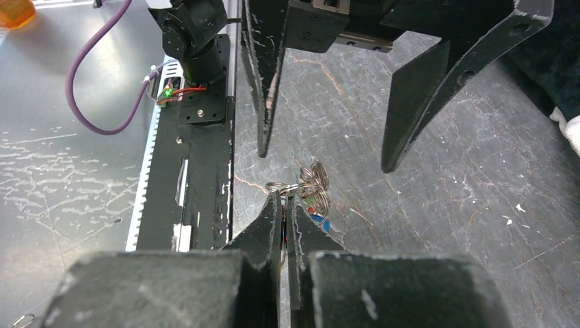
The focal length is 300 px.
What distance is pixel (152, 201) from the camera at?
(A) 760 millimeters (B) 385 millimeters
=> B
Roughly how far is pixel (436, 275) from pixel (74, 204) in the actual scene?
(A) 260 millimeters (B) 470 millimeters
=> B
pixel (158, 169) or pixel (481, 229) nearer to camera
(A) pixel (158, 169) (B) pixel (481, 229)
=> B
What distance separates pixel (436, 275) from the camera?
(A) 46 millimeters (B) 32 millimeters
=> B
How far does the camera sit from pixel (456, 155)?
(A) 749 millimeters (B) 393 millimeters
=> B
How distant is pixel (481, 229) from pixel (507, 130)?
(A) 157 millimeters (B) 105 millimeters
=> A
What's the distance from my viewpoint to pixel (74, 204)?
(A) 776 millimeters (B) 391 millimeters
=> B
